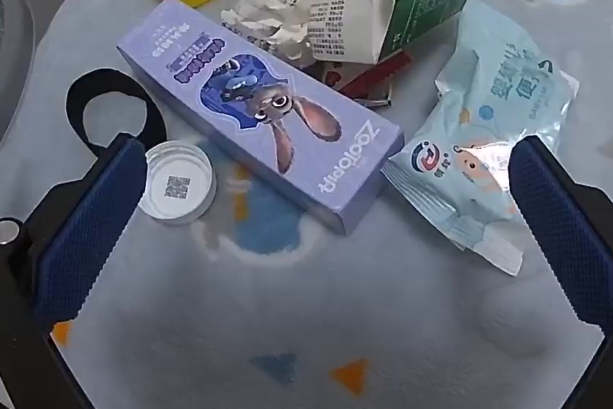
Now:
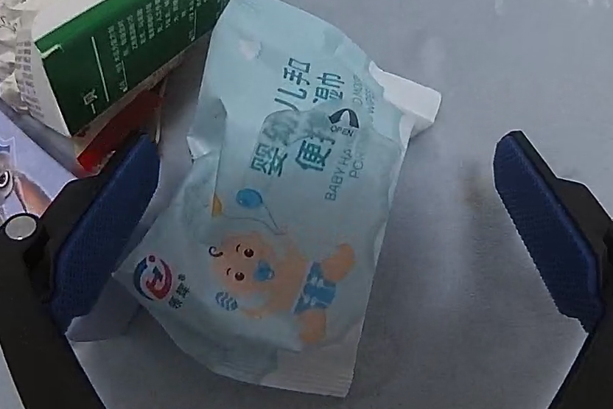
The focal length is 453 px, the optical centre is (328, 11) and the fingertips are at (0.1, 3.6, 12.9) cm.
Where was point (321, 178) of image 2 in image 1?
[528, 104]
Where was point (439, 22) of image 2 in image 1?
[577, 41]
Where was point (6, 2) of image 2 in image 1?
out of view
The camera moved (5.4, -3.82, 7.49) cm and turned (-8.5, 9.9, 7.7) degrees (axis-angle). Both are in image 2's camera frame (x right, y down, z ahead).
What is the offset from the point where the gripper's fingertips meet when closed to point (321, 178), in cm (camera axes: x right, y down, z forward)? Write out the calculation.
Same point in image 1: (528, 104)
Lens distortion: large, but it has little effect on this depth
Corrected for the turn = (528, 104) rotated by (8.5, -9.9, -7.7) degrees = (444, 12)
Shift in y = 12 - 178 = -166 px
Pixels from centre = 12 - 11 = 1 px
Depth = (focal length * move down - pixels from centre * move ahead) / shift = (453 * (-3.82) - 1 * 7.49) / (-166) = (-1730.46 - 7.49) / (-166) = -1737.95 / (-166) = 10.5 cm
Right of the camera: about -0.2 cm
Down from the camera: about 4.1 cm
Offset = (right, down, depth) - fingertips = (-0.2, 4.1, 10.5) - (0.1, 3.6, 12.9) = (-0.3, 0.5, -2.4) cm
Would the fingertips close on that exact spot? yes
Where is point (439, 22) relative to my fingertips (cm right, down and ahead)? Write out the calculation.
Same point in image 1: (577, 41)
Lens distortion: large, but it has little effect on this depth
Corrected for the turn = (577, 41) rotated by (8.5, -9.9, -7.7) degrees = (482, -52)
Shift in y = -52 - 22 = -74 px
Pixels from centre = -52 - 11 = -63 px
Depth = (focal length * move down - pixels from centre * move ahead) / shift = (453 * (-3.82) - (-63) * 7.49) / (-74) = (-1730.46 - (-471.87)) / (-74) = -1258.59 / (-74) = 17.0 cm
Right of the camera = (x - centre x) * depth / focal length = (439 - 328) * 17.0 / 453 = 4.2 cm
Down from the camera = (y - centre y) * depth / focal length = (22 - 11) * 17.0 / 453 = 0.4 cm
Offset = (right, down, depth) - fingertips = (4.2, 0.4, 17.0) - (0.1, 3.6, 12.9) = (4.1, -3.2, 4.1) cm
Would the fingertips close on that exact spot? no
